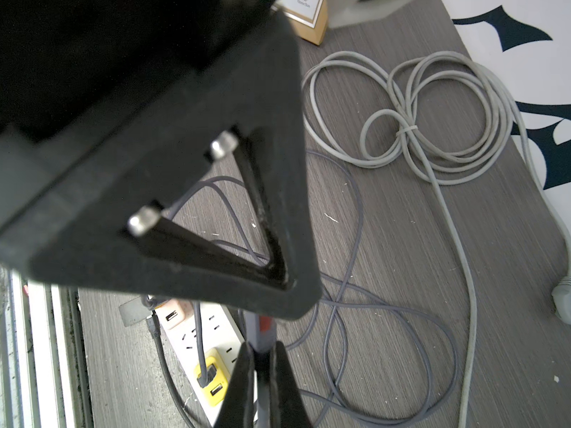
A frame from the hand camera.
The distance between the camera and the plug located at [261, 334] comes out to 3.2 in.
Measured from the camera, the spot at [419, 47] sits behind the spot at [357, 298] by 3.7 in.
Of the spot at [316, 300] and the spot at [435, 187], the lower depth value goes to the spot at [316, 300].
The camera is separated from the spot at [391, 259] by 14.1 in.
In this image, the depth of the spot at [388, 395] is roughly 12.6 in.
Along the camera's viewing axis, the spot at [348, 258] is 13.8 in out.
